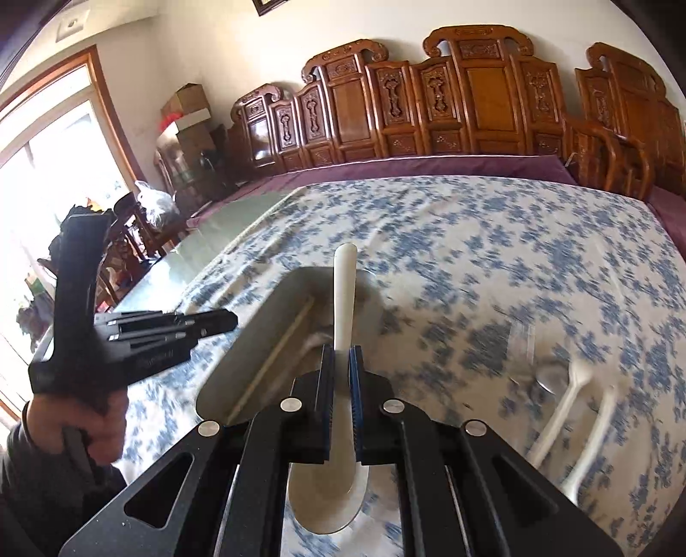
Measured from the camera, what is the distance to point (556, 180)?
613 millimetres

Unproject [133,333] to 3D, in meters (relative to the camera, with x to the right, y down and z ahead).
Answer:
(-0.142, 0.030, 0.137)

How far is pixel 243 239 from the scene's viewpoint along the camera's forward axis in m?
0.594

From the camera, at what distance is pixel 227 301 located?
0.415 m

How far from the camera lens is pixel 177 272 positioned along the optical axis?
607 mm

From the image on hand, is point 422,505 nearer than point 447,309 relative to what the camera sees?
Yes

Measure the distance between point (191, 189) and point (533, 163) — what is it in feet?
6.490

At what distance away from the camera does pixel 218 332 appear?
0.199 m

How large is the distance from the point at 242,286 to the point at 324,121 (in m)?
1.239

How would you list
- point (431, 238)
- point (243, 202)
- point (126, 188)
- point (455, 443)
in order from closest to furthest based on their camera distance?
1. point (455, 443)
2. point (431, 238)
3. point (243, 202)
4. point (126, 188)

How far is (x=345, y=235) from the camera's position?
0.458 metres

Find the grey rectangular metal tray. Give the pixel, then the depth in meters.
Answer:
(274,300), 0.303 meters

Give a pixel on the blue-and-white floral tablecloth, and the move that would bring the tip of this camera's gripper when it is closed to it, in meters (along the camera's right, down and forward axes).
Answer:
(471,239), offset (0.189, -0.109, 0.220)

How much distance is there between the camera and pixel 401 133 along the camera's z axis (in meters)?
1.091

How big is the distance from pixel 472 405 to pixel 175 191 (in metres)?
1.955

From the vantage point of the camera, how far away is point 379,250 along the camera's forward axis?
0.393m

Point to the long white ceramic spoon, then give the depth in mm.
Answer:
[344, 291], 127 mm

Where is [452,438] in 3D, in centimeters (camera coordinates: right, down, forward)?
(3.5, 4.6, 6.8)

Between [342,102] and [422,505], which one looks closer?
[422,505]

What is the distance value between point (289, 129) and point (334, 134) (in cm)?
33.5
